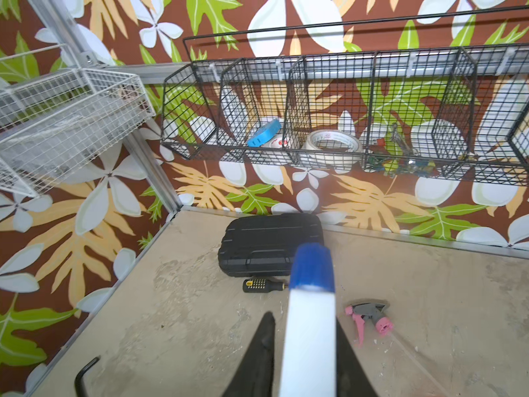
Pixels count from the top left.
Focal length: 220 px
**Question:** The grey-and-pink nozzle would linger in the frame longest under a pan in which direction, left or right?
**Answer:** Right

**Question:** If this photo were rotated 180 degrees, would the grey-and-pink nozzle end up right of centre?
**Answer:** No

